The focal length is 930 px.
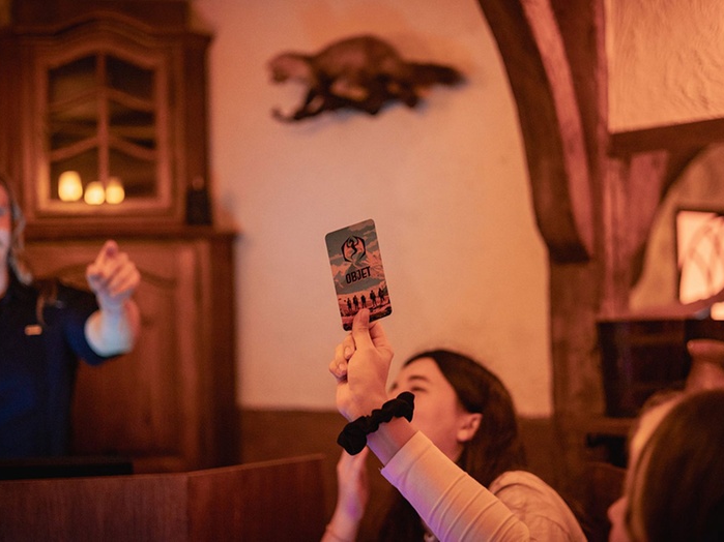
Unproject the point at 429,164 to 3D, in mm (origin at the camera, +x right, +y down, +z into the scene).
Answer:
(297, -468, 4089)

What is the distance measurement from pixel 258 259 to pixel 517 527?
3.23 m

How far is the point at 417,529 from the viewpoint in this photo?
2066 mm

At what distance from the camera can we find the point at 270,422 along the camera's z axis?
441cm

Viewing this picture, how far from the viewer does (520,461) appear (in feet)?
6.50

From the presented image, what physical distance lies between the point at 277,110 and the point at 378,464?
1731 mm

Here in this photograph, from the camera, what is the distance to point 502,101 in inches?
155

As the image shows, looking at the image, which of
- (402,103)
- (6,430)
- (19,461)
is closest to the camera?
(19,461)

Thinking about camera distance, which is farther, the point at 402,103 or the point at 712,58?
the point at 402,103

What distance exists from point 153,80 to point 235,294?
3.56ft

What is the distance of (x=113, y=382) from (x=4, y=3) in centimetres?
188

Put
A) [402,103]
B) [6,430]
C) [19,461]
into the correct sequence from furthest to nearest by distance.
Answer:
[402,103]
[6,430]
[19,461]

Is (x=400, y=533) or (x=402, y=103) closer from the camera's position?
(x=400, y=533)

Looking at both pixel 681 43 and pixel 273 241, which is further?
pixel 273 241

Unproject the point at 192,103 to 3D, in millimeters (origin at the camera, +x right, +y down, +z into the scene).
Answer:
(-808, -796, 4416)

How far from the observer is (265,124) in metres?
4.44

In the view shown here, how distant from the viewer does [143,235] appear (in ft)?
13.7

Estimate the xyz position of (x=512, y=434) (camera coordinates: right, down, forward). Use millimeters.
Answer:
(325, 355, 2007)

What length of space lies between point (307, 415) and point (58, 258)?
1328 mm

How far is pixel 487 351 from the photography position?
13.0 ft

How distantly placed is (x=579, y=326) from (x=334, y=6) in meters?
1.95

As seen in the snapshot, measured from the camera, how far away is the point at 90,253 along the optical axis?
413cm

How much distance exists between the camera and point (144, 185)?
4.39m
